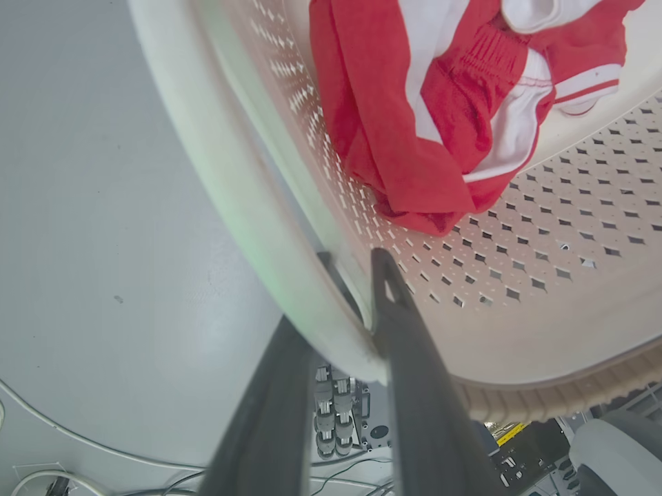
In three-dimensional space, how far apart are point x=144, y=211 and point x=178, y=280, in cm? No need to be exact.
Estimated: 11 cm.

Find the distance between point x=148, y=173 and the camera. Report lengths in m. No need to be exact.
Somewhere near 0.45 m.

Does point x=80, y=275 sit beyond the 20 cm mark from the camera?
yes

